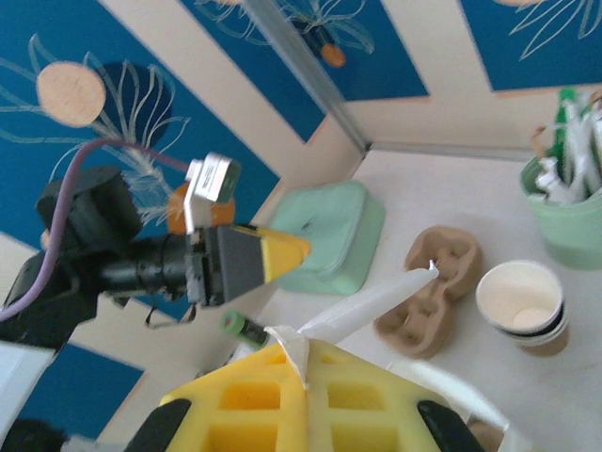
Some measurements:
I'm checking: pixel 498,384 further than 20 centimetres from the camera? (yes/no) Yes.
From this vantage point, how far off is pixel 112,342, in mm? 753 millimetres.
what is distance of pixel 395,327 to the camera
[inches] 23.4 inches.
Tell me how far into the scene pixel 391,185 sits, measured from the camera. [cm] 85.4 centimetres.
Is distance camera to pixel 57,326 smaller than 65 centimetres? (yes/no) Yes.
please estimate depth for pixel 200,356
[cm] 88.2 centimetres.
